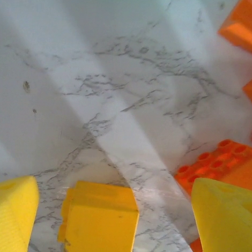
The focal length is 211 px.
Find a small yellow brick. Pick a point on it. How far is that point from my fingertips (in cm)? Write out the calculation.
Where the fingertips would meet: at (115, 187), depth: about 9.5 cm
Small yellow brick: at (99, 217), depth: about 11.4 cm
Ahead = object depth - fingertip depth = 11.4 - 9.5 = 1.9 cm
Right of the fingertips: about -0.9 cm
Down from the fingertips: about 2.2 cm
Total distance = sqrt(ahead^2 + right^2 + down^2) = sqrt(1.9^2 + (-0.9)^2 + 2.2^2) = 3.0 cm
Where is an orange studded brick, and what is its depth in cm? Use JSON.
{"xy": [226, 166], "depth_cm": 11.9}
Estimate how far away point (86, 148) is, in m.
0.14
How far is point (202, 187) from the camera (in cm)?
8.5
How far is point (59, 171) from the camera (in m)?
0.14
